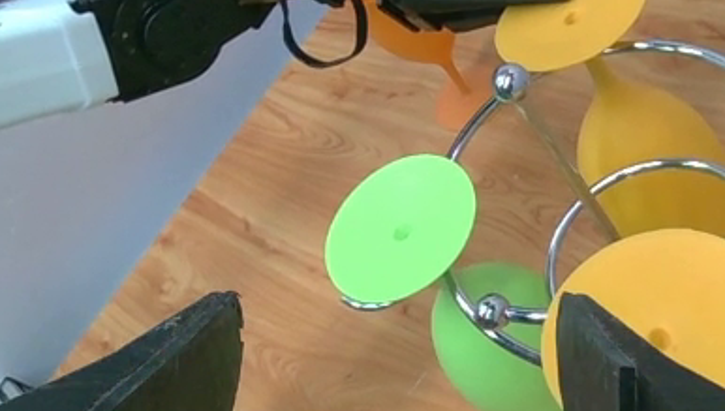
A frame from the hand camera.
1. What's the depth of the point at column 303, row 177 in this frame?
approximately 79.1 centimeters
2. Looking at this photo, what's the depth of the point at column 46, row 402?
approximately 9.5 centimeters
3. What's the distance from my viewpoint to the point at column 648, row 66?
approximately 63.7 centimeters
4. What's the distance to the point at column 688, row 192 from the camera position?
approximately 40.3 centimeters
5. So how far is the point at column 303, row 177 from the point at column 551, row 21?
approximately 44.2 centimeters
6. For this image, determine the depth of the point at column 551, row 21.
approximately 37.7 centimeters
